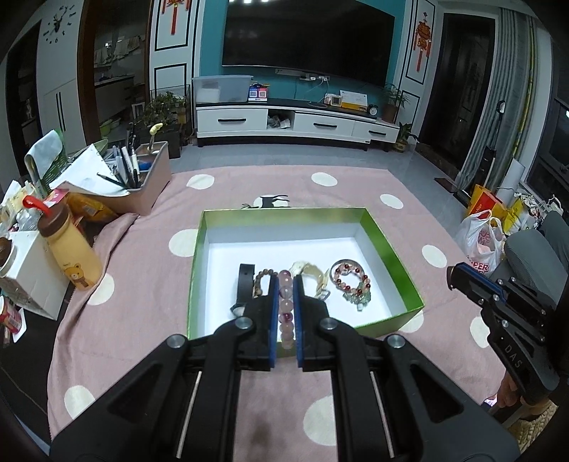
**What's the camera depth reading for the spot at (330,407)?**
Around 0.2 m.

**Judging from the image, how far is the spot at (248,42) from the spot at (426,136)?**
Around 2.5 m.

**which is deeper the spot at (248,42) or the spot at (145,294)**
The spot at (248,42).

